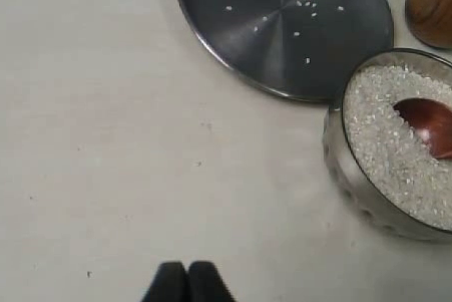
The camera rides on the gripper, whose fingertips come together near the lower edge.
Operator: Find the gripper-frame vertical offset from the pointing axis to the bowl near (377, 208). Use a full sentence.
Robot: The gripper's vertical error to the bowl near (377, 208), expressed in its own frame, is 6.3 cm down.
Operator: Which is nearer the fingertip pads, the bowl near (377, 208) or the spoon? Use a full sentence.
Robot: Relative to the fingertips, the closer of the bowl near (377, 208) and the spoon is the bowl.
